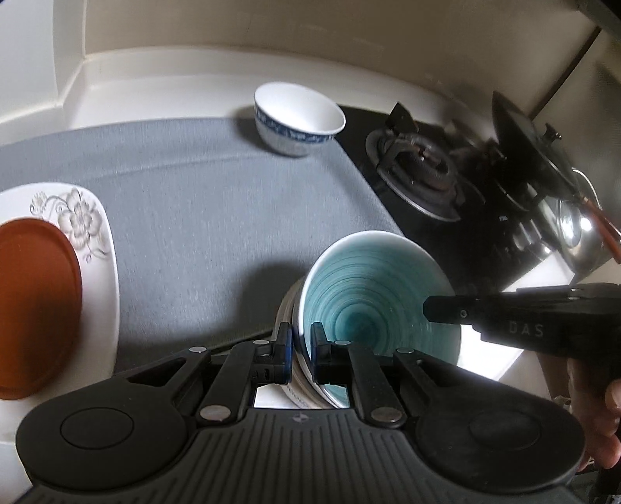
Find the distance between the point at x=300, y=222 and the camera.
The depth is 293 millimetres.
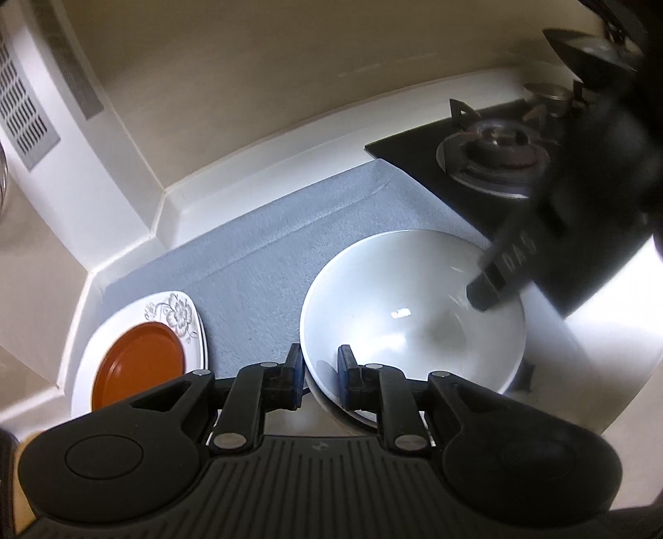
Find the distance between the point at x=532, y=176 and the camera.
The depth is 306 millimetres.
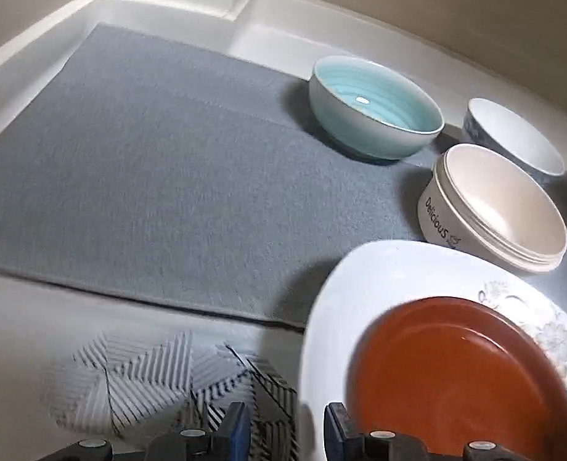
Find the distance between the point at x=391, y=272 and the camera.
The depth is 247 millimetres.
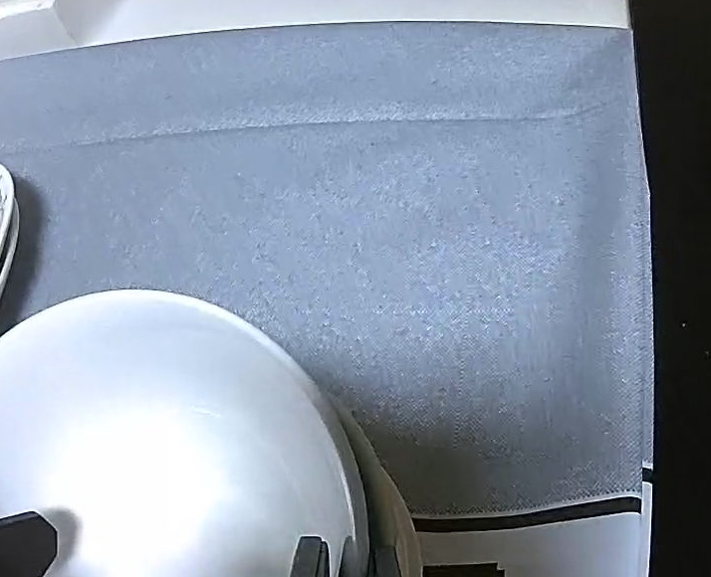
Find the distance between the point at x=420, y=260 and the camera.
The depth is 313 millimetres.
